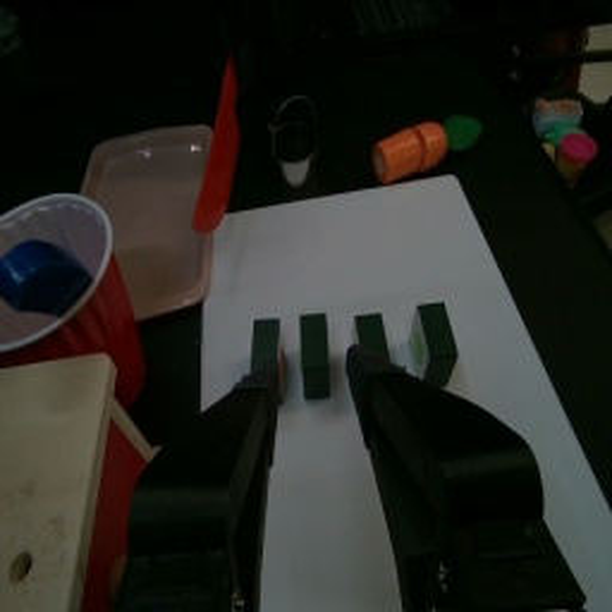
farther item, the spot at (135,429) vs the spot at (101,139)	The spot at (101,139)
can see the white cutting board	True
